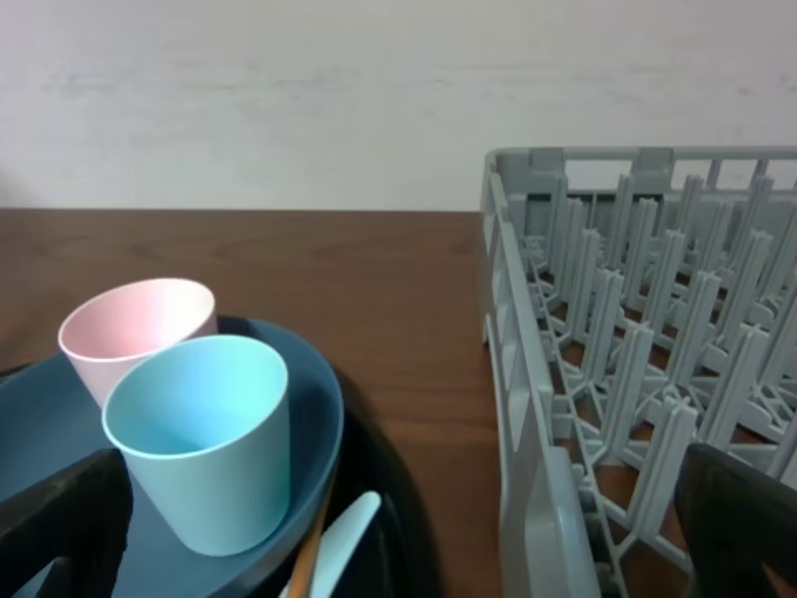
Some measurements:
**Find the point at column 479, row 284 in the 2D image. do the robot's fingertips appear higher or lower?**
The robot's fingertips are lower in the 2D image.

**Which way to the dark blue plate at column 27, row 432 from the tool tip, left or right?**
The dark blue plate at column 27, row 432? left.

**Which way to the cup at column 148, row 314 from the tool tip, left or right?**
The cup at column 148, row 314? left.

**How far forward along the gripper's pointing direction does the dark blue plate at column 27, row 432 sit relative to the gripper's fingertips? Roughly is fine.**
16 centimeters ahead.

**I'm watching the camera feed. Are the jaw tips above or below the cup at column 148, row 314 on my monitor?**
The jaw tips appear below the cup at column 148, row 314 in the image.

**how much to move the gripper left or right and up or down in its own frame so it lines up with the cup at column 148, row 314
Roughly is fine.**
The alignment correction needed for the cup at column 148, row 314 in gripper coordinates is 14 centimeters to the left and 6 centimeters down.

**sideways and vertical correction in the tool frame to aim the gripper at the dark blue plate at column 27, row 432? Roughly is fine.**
Move the gripper 20 centimeters to the left and 11 centimeters down.

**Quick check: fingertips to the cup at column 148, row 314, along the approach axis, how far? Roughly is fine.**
19 centimeters along the approach axis.

